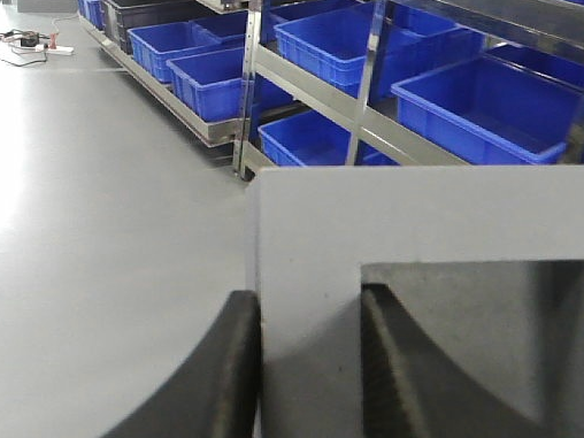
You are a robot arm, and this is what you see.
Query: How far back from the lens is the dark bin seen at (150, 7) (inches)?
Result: About 112 inches
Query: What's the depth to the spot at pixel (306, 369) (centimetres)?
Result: About 12 centimetres
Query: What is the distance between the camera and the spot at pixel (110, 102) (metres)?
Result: About 2.91 metres
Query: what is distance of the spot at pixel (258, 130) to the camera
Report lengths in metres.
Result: About 2.28 metres
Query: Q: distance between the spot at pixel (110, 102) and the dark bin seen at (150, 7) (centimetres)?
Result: About 52 centimetres
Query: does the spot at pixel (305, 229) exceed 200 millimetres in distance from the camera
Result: No
